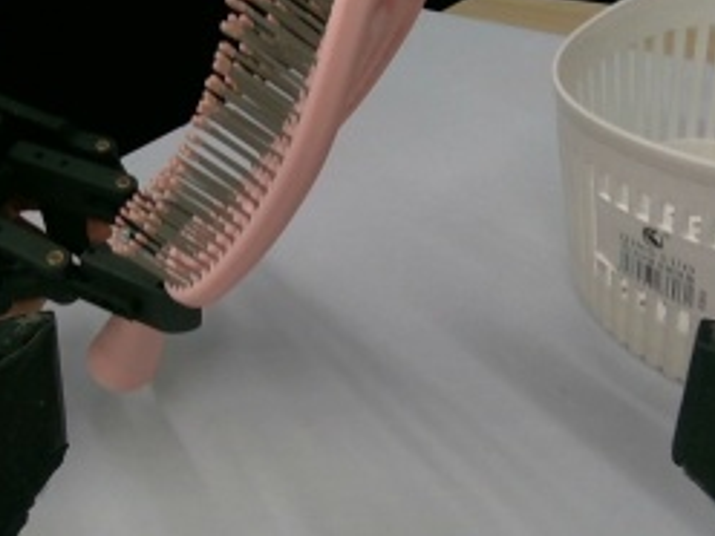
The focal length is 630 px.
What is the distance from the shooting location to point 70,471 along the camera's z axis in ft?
0.900

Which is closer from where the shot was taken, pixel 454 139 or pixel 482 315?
pixel 482 315

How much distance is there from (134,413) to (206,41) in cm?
88.1

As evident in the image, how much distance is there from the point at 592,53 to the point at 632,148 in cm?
8.5

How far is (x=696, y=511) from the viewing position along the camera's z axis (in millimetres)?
205

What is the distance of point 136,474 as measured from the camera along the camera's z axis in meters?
0.265

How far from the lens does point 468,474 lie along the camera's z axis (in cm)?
23.2

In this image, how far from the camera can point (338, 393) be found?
0.899 ft

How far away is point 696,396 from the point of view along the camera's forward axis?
0.089 meters

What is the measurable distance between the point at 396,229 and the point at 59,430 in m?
0.283

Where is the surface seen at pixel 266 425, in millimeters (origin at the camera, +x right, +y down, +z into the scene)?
(-40, 69, 270)

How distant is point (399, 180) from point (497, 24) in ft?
0.710

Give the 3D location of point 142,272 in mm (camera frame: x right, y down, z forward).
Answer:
(-69, 1, 196)

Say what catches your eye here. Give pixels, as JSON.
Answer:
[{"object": "brush", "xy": [301, 99]}]

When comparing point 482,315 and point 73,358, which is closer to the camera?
point 482,315

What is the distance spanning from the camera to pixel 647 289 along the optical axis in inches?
8.62

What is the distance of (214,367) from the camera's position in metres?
0.304

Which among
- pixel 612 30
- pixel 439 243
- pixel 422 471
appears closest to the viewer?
pixel 422 471
